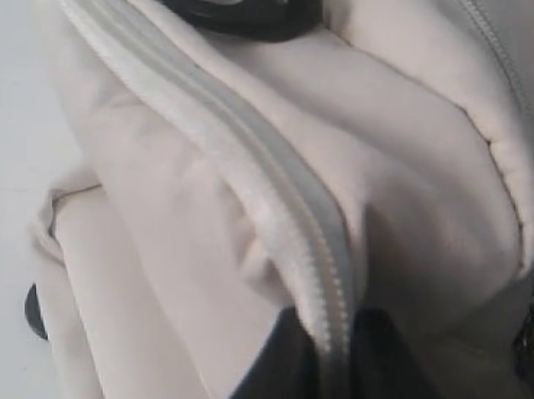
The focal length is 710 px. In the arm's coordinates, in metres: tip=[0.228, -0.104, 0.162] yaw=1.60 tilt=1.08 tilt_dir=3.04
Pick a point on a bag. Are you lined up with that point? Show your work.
Bag: pixel (413, 146)
Going straight down, the gripper lands at: (335, 360)
Offset right in the image ≈ 0.011 m
Offset up in the image ≈ 0.037 m
Image right, in the arm's axes = (cos(yaw), sin(yaw)) = (cos(1.60), sin(1.60)) = (-0.029, 1.000)
Image up, in the arm's axes = (-sin(yaw), cos(yaw)) = (-1.000, -0.029)
Move = offset right × image right + offset up × image up = 0.011 × (-0.029, 1.000) + 0.037 × (-1.000, -0.029) = (-0.037, 0.010) m
New position = tip + move = (0.228, -0.104) + (-0.037, 0.010) = (0.191, -0.094) m
Length of the move = √((-0.037)² + 0.010²) = 0.038 m
Lined up (within 0.02 m)? 0.038 ≥ 0.02, so no
